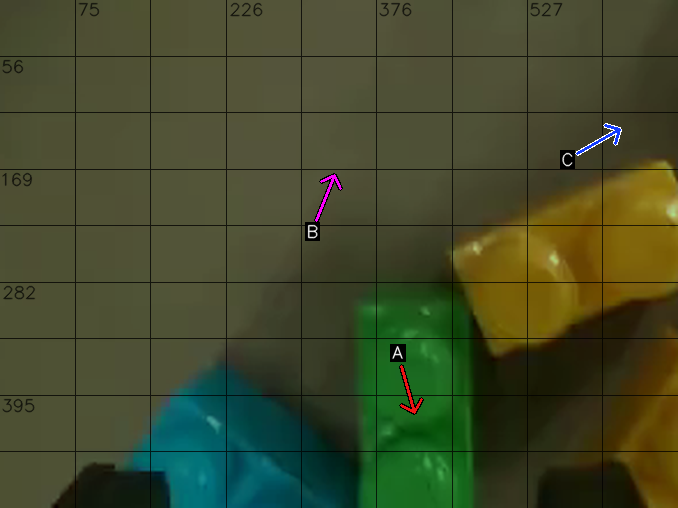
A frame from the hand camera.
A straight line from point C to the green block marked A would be 10.6 cm long.
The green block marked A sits 22.6 cm from the camera.
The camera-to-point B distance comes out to 27.8 cm.
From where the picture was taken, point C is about 25.9 cm away.
